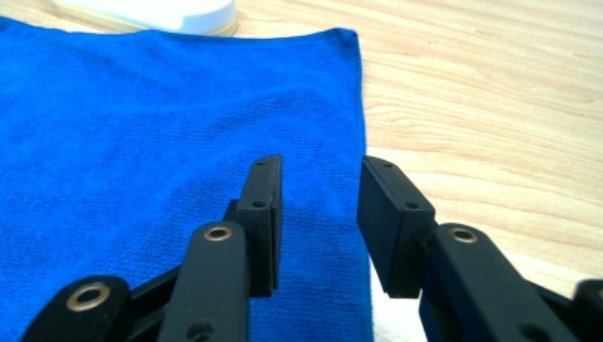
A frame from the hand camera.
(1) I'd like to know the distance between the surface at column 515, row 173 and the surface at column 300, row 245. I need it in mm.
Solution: About 130 millimetres
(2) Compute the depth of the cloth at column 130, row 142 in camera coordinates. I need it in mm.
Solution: About 179 millimetres
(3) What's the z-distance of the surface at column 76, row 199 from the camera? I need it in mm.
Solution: About 158 millimetres
